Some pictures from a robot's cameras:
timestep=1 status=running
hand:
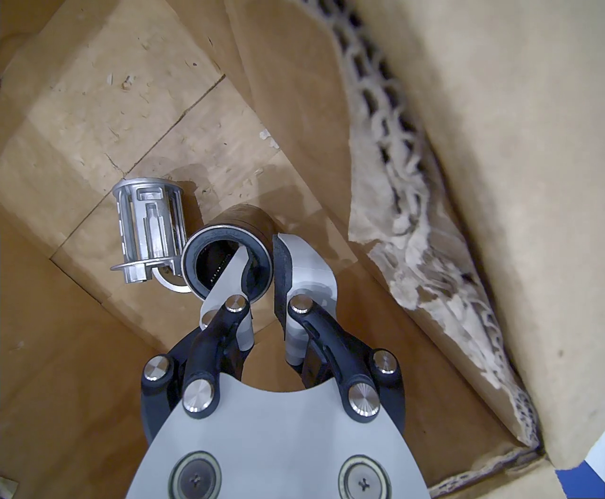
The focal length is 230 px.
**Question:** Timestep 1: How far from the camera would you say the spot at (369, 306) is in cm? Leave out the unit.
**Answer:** 16.1

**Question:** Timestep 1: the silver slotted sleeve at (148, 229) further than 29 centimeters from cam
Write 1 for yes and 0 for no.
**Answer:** 0

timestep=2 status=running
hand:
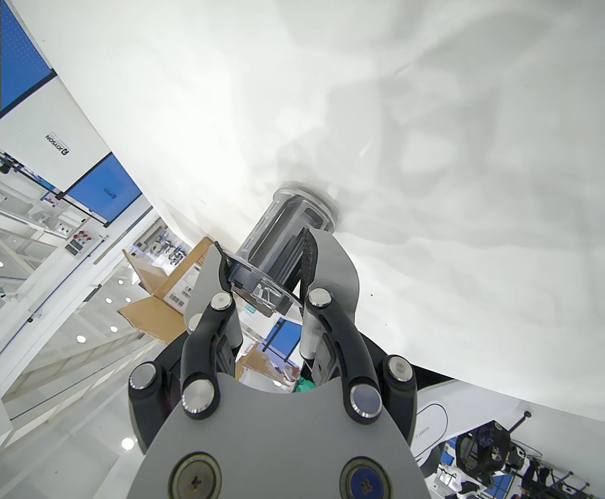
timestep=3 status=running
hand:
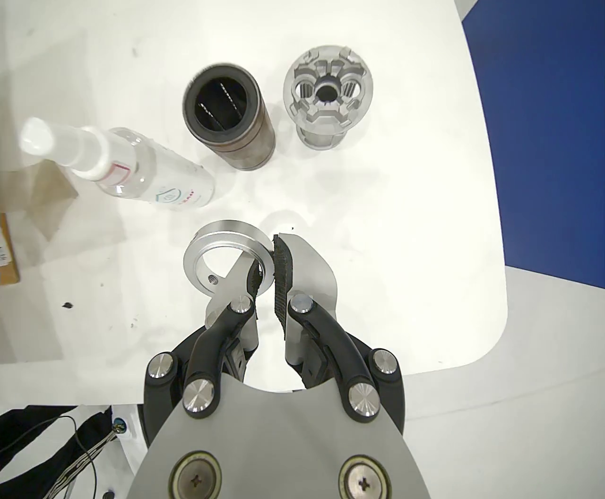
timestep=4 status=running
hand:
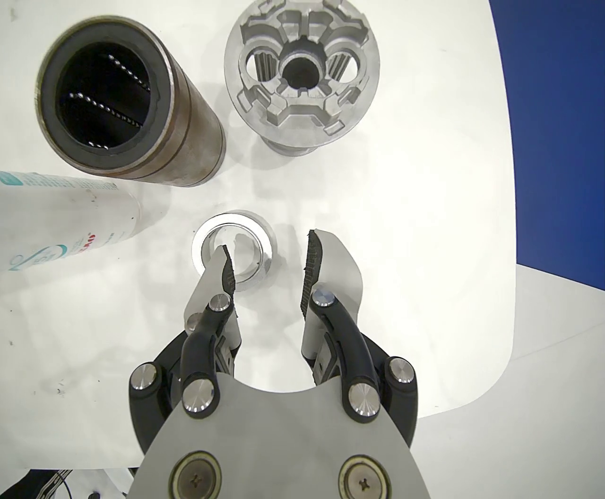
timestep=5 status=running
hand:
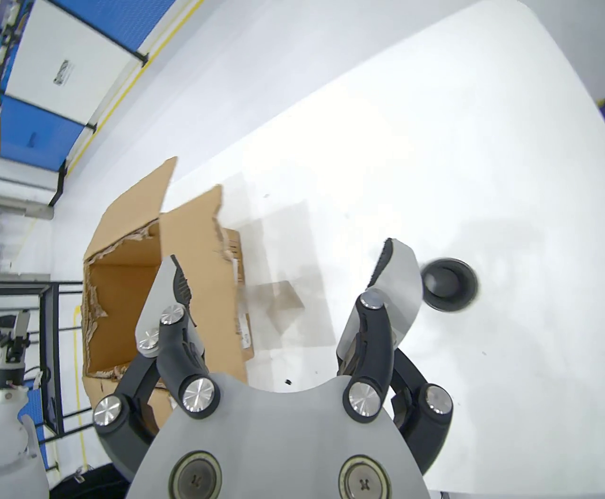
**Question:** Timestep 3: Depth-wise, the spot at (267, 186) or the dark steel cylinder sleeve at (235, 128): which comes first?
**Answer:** dark steel cylinder sleeve at (235, 128)

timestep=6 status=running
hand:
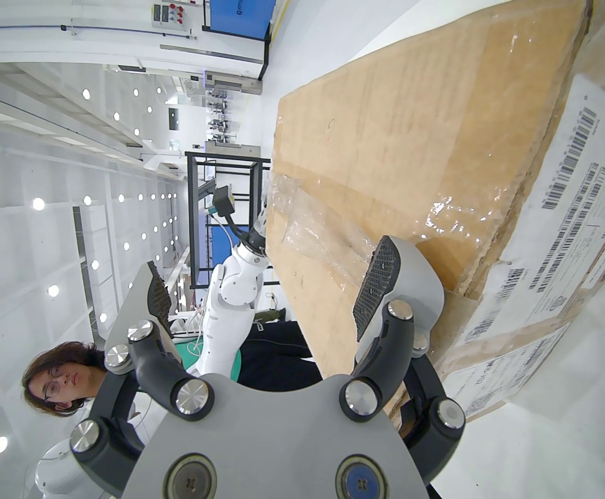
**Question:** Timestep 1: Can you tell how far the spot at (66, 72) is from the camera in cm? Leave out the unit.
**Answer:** 14.6

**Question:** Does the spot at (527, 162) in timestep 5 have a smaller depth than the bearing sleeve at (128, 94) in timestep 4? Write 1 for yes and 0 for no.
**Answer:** 0

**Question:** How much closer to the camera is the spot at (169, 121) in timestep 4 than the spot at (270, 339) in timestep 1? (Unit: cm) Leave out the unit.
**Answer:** 14.2

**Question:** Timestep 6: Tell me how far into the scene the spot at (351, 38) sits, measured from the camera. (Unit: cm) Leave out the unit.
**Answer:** 150.5

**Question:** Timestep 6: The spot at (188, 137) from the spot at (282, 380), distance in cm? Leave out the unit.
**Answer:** 601.6

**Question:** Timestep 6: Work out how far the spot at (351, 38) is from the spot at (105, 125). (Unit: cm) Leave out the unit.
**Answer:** 500.9

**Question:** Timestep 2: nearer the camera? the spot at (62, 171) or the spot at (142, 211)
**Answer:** spot at (62, 171)

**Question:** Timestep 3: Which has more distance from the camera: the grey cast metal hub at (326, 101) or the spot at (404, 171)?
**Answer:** spot at (404, 171)

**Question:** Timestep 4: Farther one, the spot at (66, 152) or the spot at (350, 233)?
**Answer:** spot at (350, 233)

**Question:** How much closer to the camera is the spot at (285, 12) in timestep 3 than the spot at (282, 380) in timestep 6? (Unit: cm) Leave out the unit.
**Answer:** 66.7

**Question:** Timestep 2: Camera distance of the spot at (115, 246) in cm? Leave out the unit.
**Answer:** 433.3

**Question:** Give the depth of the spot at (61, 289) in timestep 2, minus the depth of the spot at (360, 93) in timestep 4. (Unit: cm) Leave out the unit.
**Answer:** 375.5

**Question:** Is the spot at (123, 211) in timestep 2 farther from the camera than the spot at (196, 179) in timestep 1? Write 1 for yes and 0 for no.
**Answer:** 1

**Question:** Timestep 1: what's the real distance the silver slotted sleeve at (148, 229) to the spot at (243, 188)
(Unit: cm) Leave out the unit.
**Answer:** 7.4

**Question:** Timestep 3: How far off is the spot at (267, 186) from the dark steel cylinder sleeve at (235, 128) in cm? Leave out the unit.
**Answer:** 7.5

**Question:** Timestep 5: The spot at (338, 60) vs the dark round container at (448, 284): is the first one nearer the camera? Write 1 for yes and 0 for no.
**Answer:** 0

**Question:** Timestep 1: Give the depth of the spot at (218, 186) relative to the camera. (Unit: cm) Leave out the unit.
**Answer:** 18.0

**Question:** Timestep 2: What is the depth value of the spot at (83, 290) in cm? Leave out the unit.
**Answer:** 397.0

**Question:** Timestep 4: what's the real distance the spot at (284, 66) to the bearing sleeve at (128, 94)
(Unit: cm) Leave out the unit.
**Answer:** 6.8

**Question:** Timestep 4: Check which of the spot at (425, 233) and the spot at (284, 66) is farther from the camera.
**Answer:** spot at (425, 233)

